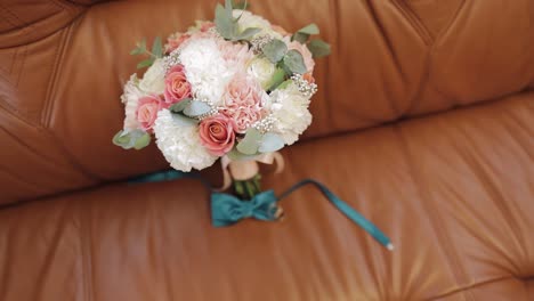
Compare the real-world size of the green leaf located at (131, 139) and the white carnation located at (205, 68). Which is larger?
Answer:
The white carnation
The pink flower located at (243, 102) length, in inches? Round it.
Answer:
Roughly 3 in
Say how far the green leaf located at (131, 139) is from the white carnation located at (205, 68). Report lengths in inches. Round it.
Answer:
Roughly 5 in
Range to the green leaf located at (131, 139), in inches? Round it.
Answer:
Roughly 28 in
